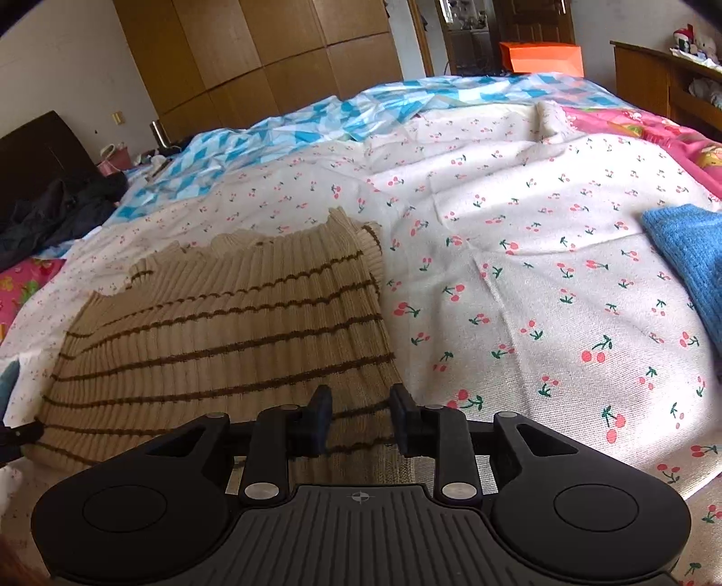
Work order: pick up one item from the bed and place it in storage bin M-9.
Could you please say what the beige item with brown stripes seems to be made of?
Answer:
Ribbed knit fabric
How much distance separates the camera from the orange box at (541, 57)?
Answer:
approximately 683 mm
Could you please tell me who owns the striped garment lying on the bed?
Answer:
I'm sorry, but the photo can't show who owns the striped garment.
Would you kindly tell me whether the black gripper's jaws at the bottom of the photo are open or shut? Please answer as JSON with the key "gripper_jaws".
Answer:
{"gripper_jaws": "open"}
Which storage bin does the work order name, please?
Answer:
Bin M-9
